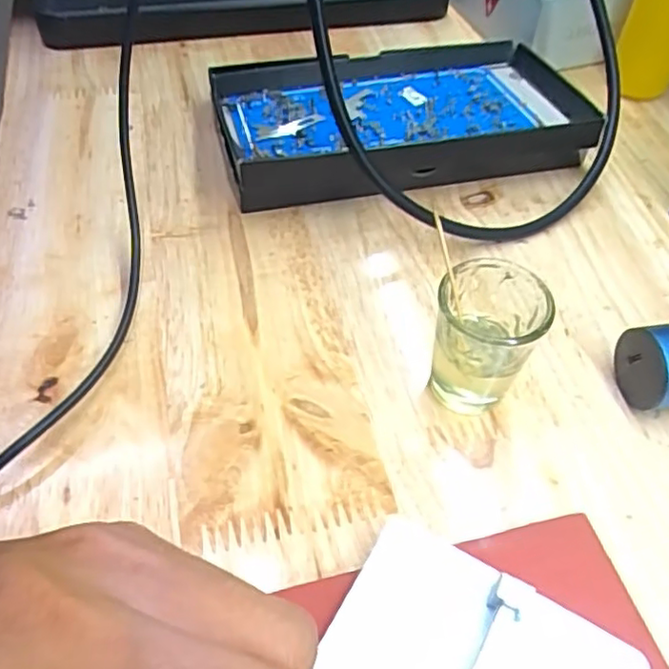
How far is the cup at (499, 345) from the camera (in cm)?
22.7
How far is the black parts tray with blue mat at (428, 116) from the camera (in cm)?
32.5
